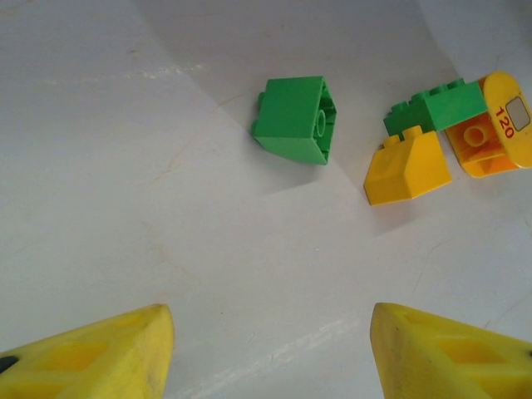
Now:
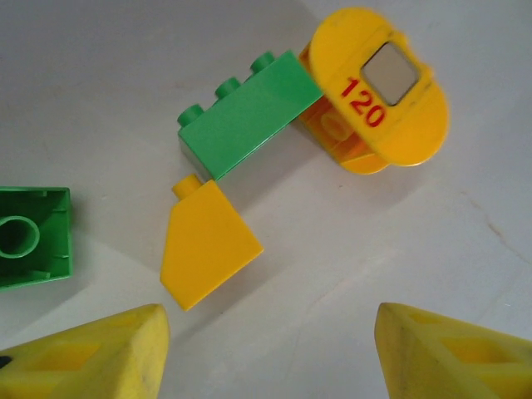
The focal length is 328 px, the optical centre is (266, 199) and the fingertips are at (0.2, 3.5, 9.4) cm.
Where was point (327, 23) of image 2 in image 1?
[494, 74]
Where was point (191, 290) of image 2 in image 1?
[417, 186]
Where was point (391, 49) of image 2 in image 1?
[519, 101]
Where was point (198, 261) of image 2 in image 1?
[422, 171]
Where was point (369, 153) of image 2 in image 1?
[497, 154]
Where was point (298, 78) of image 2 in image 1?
[477, 96]
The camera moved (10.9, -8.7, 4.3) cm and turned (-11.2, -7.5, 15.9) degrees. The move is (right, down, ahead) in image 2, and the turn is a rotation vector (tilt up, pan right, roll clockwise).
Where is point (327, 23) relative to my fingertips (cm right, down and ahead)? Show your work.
In image 1: (494, 74)
Lens distortion: small
Corrected for the turn = (494, 74) rotated by (11.2, 7.5, -15.9) degrees = (535, -108)
Parallax in x = 535 - 327 = 208 px
Pixels from centre = 535 - 266 = 269 px
Depth = (focal length * move right - pixels from centre * move ahead) / parallax = (328 * 10.9 - 269 * 4.3) / 208 = (3575.2 - 1156.7) / 208 = 2418.5 / 208 = 11.6 cm
Right of the camera = (x - centre x) * depth / focal length = (327 - 266) * 11.6 / 328 = 2.2 cm
Down from the camera = (y - centre y) * depth / focal length = (23 - 199) * 11.6 / 328 = -6.2 cm
Offset = (right, down, depth) - fingertips = (2.2, -6.2, 11.6) - (0.2, 3.5, 9.4) = (2.0, -9.7, 2.2) cm
Is that point where the fingertips would close? no
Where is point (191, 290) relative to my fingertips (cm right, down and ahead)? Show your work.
In image 1: (417, 186)
Lens distortion: small
Corrected for the turn = (417, 186) rotated by (11.2, 7.5, -15.9) degrees = (460, 65)
Parallax in x = 460 - 191 = 269 px
Pixels from centre = 460 - 266 = 194 px
Depth = (focal length * move right - pixels from centre * move ahead) / parallax = (328 * 10.9 - 194 * 4.3) / 269 = (3575.2 - 834.2) / 269 = 2741 / 269 = 10.2 cm
Right of the camera = (x - centre x) * depth / focal length = (191 - 266) * 10.2 / 328 = -2.3 cm
Down from the camera = (y - centre y) * depth / focal length = (290 - 199) * 10.2 / 328 = 2.8 cm
Offset = (right, down, depth) - fingertips = (-2.3, 2.8, 10.2) - (0.2, 3.5, 9.4) = (-2.5, -0.7, 0.8) cm
Is that point where the fingertips would close? maybe
